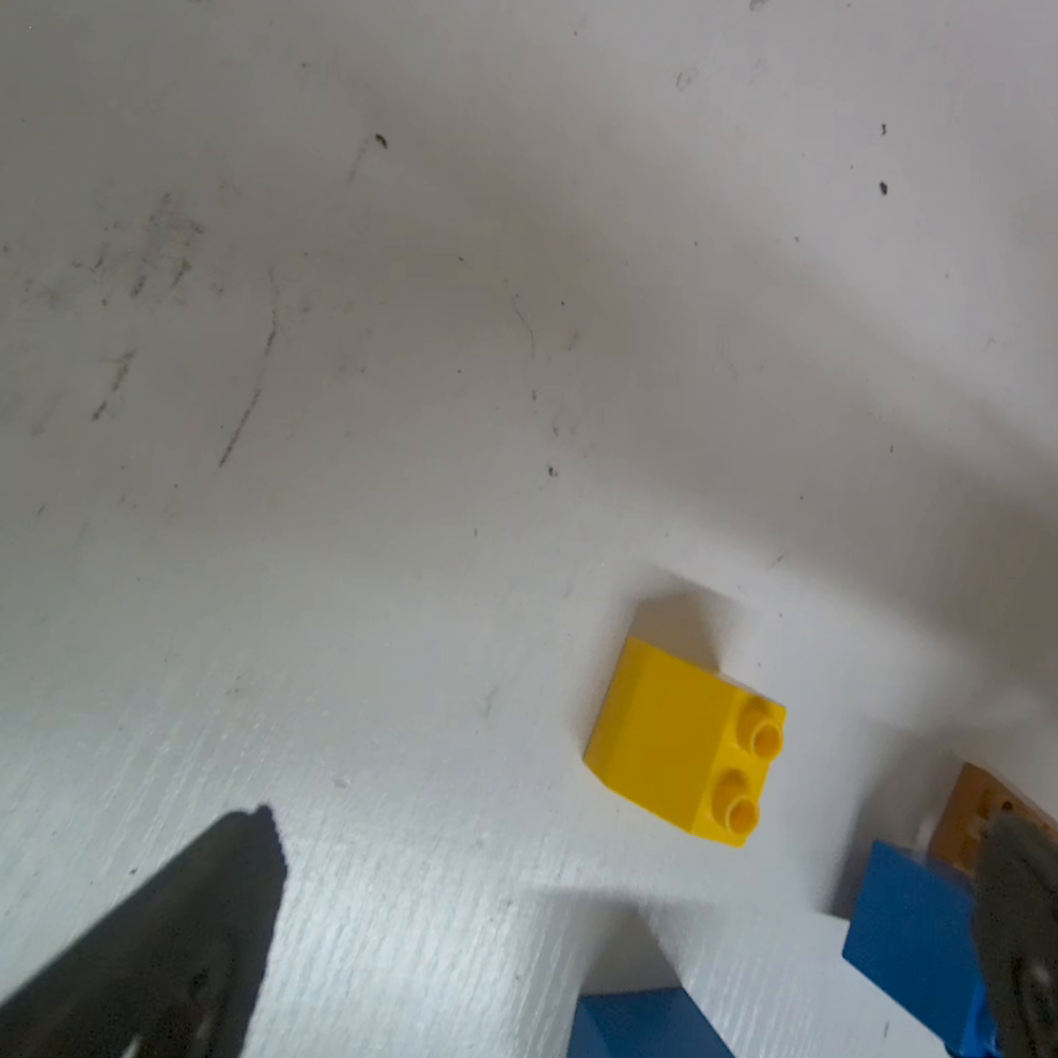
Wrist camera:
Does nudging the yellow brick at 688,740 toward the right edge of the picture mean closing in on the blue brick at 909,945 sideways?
yes
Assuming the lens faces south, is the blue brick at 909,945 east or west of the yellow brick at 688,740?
west
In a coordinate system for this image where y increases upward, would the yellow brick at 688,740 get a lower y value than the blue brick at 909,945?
no
